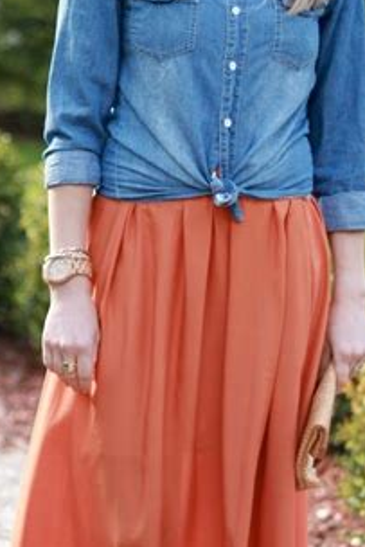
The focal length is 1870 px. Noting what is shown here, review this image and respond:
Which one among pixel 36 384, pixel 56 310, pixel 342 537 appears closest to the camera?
pixel 56 310

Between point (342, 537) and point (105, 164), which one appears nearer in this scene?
point (105, 164)

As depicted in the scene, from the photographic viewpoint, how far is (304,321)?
319cm

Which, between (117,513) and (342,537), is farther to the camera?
(342,537)

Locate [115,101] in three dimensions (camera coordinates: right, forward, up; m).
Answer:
(-0.11, 3.19, 0.29)

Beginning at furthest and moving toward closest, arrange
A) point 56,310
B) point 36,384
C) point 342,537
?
1. point 36,384
2. point 342,537
3. point 56,310

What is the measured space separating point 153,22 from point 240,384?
618 millimetres

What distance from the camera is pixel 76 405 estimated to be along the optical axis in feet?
10.5

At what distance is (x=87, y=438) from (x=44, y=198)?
13.8 feet

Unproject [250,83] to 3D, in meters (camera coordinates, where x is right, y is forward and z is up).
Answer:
(0.11, 3.12, 0.31)

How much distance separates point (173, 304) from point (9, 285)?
4.70 meters

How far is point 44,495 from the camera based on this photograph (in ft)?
10.5

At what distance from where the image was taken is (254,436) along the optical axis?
3.14 m

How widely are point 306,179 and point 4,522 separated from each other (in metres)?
2.66

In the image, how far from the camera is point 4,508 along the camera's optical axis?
19.0 ft

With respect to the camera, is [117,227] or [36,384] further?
[36,384]

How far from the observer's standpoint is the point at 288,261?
10.4 ft

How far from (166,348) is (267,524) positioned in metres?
0.35

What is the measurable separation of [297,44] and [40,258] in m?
4.09

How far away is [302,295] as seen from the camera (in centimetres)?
318

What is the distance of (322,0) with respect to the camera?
10.3 feet

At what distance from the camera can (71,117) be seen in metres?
3.12

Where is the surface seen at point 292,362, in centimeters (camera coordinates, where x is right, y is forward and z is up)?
(19, 318, -15)
